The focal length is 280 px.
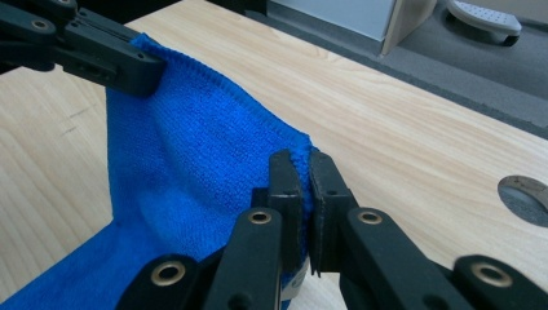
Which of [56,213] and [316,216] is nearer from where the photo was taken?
[316,216]

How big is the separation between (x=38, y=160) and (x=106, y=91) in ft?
0.606

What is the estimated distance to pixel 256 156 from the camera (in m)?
0.104

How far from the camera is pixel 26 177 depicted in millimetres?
256

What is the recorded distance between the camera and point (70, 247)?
0.701ft

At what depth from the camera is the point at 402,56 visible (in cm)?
139.6

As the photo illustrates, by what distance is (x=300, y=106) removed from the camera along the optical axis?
310 mm

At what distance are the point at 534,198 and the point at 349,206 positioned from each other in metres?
0.262

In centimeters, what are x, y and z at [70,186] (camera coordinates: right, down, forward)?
(-18.1, 2.8, 24.9)

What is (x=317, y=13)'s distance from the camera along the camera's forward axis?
1.536 m

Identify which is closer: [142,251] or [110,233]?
[142,251]

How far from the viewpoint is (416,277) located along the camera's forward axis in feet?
0.160

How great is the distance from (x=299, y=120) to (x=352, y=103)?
2.59 inches

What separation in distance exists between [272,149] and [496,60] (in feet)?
5.648

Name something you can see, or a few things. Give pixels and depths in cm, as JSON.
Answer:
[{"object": "cloth", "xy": [194, 175], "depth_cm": 13.2}]

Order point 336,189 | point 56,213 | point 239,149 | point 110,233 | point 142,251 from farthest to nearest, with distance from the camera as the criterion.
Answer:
point 56,213 > point 110,233 > point 142,251 > point 239,149 > point 336,189

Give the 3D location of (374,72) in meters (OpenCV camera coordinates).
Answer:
(0.126, -0.103, 0.347)

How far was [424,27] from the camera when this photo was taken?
156.3cm
